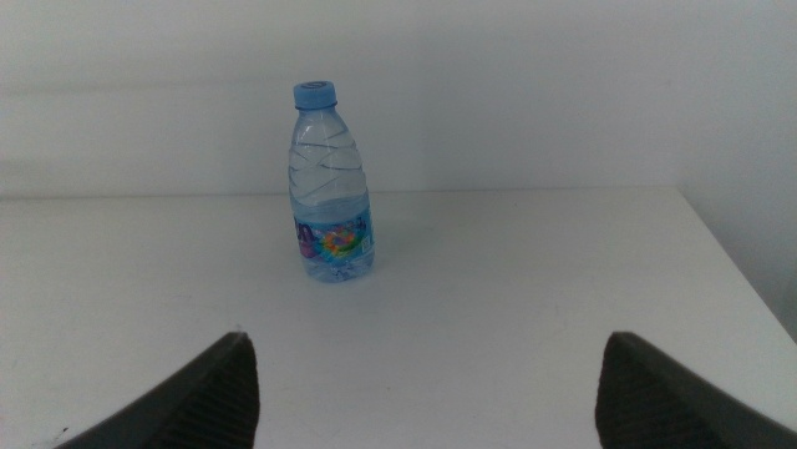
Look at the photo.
What's the bottle's width? A rough figure will do. Roughly 6cm.
How much distance separates the camera from the bottle? A rough figure will do. Roughly 45cm.
How long would the bottle be if I held it up to a ruler? A rough figure will do. Roughly 16cm.
